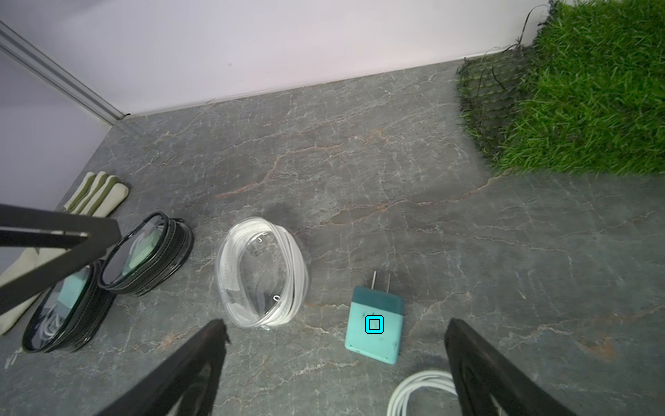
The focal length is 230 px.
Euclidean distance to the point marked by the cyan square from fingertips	9.8 centimetres
